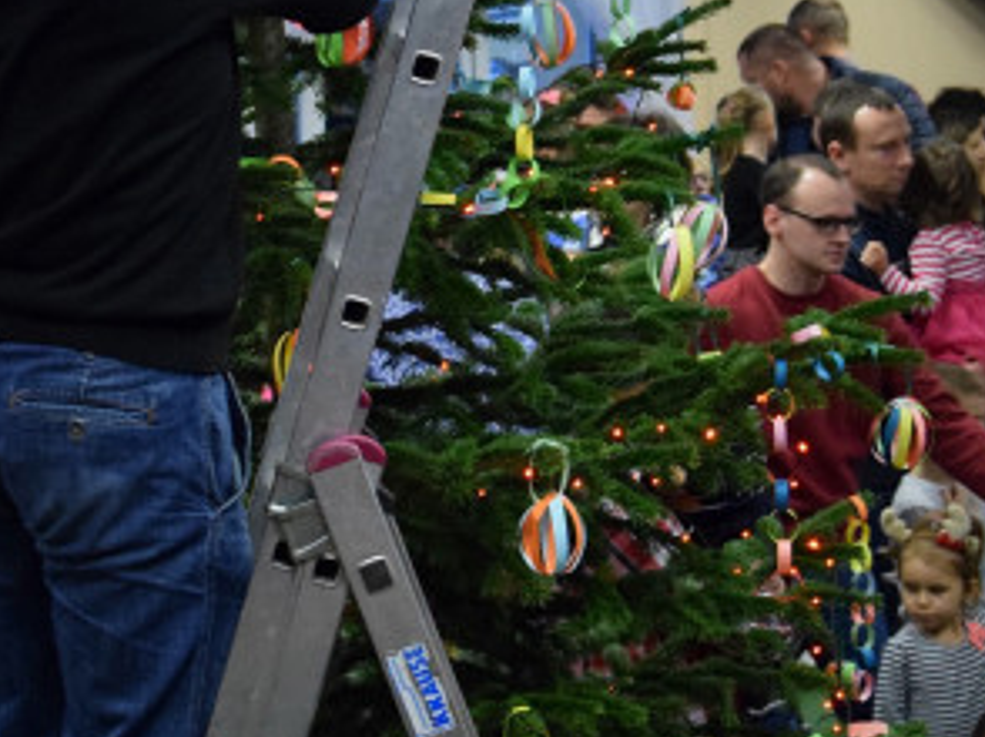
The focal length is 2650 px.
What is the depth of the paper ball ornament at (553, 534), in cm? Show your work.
Edge pixels: (553, 489), (552, 580)
Actual size ≈ 9.7 cm
Size in the image = √((553 - 552)² + (580 - 489)²) = 91 px
Depth = focal length · actual size / size in the image = 2650 · 9.7 / 91 = 282.5 cm
